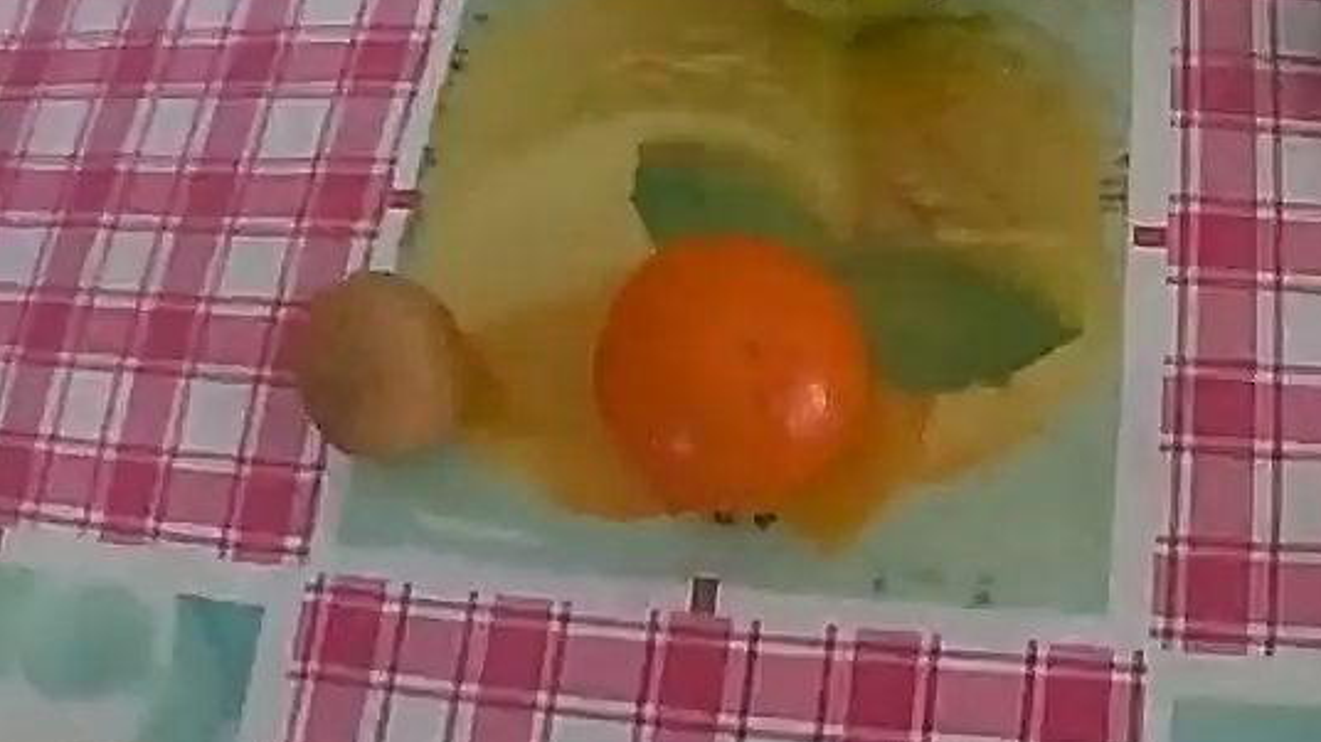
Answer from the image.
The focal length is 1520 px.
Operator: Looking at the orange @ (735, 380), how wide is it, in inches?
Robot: 1.4 in
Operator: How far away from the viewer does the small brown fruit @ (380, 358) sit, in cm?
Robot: 20.9 cm
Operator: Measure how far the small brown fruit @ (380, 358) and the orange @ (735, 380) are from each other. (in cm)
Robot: 5.3 cm
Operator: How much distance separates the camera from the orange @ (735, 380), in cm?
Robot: 19.5 cm
